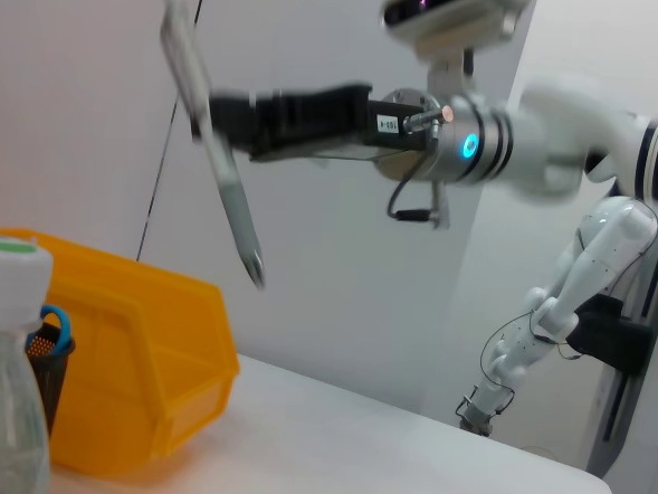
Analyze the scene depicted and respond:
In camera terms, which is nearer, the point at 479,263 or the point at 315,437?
the point at 315,437

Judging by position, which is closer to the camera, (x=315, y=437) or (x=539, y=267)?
(x=315, y=437)

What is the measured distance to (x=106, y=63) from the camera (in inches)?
31.48

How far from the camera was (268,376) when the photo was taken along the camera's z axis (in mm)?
772

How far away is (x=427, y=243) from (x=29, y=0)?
0.559 meters

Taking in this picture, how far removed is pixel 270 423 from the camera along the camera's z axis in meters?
0.625

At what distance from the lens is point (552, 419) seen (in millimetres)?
2313

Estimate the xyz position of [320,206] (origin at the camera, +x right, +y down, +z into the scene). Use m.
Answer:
(-0.011, -0.050, 0.825)

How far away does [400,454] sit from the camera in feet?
2.072

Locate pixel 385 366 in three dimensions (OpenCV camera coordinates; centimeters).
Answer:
(6.8, 14.3, 81.9)

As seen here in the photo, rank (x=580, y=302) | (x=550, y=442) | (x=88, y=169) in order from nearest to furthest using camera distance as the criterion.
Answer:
(x=88, y=169) < (x=580, y=302) < (x=550, y=442)

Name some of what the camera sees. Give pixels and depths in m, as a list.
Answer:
- pen holder [48, 362]: 0.331 m

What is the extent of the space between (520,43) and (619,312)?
52.35 inches

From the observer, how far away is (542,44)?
232.1 centimetres

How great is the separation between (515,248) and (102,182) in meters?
1.779

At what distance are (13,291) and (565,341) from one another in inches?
77.05

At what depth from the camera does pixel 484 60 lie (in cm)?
79.7

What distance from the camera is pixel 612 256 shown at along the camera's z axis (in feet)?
5.854
